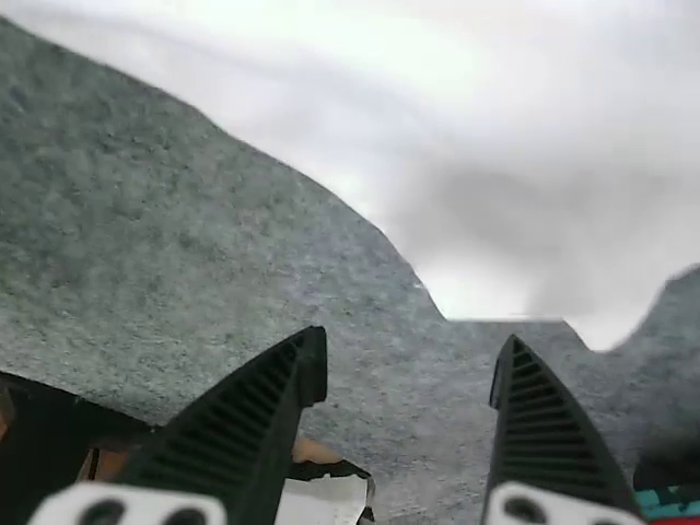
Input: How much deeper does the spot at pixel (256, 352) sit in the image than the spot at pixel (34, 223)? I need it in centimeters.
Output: 3.9 cm
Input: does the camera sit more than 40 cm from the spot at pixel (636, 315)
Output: no
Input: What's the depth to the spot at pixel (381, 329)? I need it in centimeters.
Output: 18.1 cm
